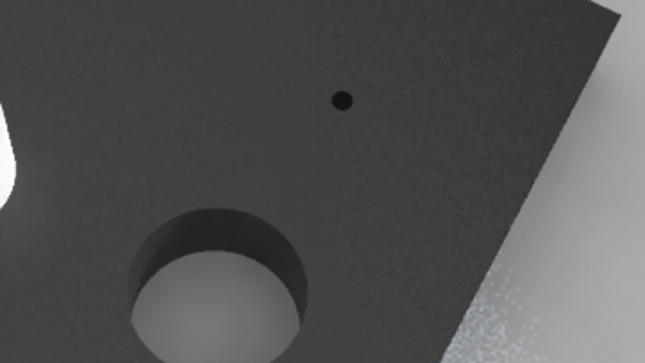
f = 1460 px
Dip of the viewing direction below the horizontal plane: 64 degrees
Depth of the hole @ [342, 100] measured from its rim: 0.005 m
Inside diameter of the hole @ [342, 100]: 0.004 m
